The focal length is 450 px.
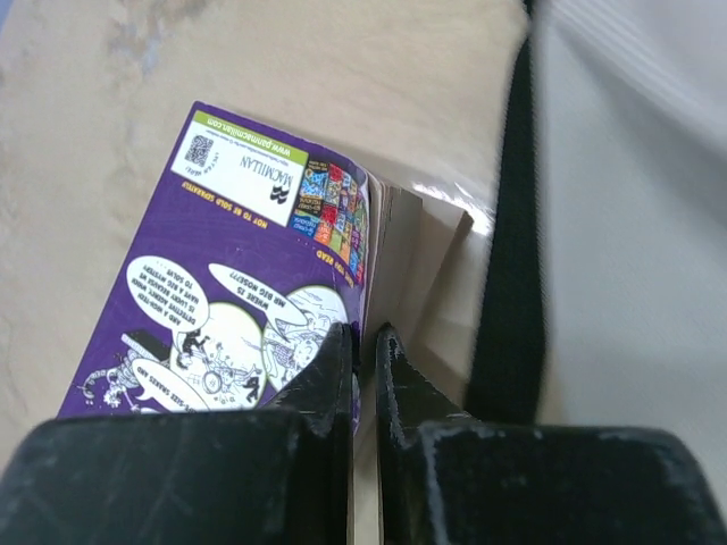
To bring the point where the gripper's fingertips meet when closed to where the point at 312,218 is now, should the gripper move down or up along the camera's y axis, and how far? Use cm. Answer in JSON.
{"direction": "up", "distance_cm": 4.0}

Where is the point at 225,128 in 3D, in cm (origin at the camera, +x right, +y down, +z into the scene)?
(-6.1, -6.3, 18.4)

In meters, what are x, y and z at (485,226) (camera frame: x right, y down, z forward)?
(0.039, -0.019, 0.156)

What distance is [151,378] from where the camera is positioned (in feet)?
0.59

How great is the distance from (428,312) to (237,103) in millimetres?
132

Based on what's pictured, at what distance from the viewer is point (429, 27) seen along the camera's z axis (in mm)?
171

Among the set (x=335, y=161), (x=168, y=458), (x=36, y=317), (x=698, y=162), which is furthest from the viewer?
(x=36, y=317)

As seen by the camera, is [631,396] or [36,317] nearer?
[631,396]

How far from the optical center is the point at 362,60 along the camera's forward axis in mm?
181

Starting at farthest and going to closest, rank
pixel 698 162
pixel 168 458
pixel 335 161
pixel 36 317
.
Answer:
pixel 36 317 > pixel 335 161 > pixel 698 162 > pixel 168 458

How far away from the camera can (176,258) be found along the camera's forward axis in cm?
18.4

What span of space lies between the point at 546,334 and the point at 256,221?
112 mm

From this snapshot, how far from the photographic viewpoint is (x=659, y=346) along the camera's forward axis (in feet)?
0.43

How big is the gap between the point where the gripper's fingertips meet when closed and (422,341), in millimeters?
23

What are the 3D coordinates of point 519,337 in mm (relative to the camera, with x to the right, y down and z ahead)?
(48, 19, 146)

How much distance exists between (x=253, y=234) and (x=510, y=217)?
0.10 m

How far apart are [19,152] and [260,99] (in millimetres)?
180

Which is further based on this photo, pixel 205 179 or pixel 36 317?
pixel 36 317

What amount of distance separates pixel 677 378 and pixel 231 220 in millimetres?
161

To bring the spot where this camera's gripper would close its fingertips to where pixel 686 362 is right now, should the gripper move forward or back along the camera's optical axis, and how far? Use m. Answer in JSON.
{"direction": "back", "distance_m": 0.022}

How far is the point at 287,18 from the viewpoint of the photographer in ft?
0.65

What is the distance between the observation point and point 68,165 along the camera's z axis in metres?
0.25

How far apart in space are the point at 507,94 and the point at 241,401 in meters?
0.15

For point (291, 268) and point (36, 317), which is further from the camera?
point (36, 317)

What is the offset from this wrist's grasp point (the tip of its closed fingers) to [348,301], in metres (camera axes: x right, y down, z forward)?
(-0.007, -0.010, 0.006)

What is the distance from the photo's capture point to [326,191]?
16.4cm

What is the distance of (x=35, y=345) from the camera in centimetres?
24.7
